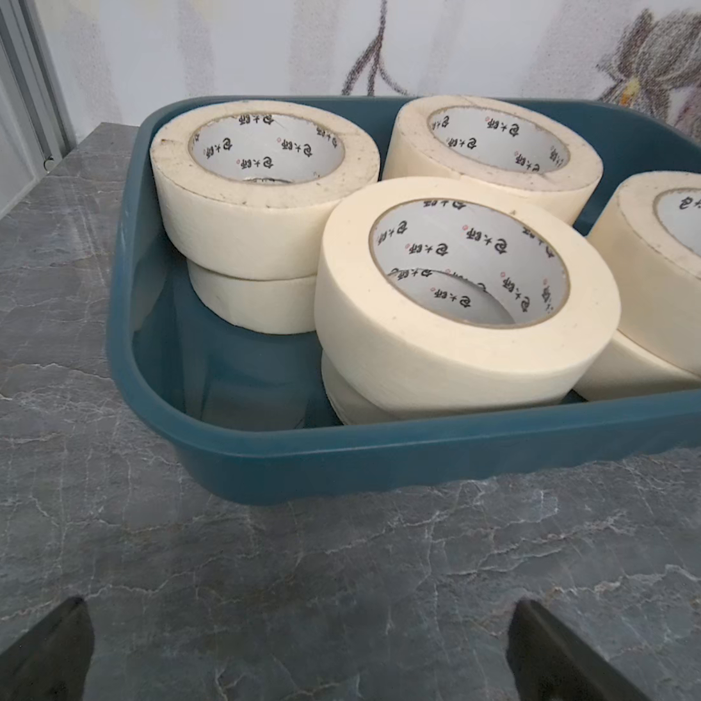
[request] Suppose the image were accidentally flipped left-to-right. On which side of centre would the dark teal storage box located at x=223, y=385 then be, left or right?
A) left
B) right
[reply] B
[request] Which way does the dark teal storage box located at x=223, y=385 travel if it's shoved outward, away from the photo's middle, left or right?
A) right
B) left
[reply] B
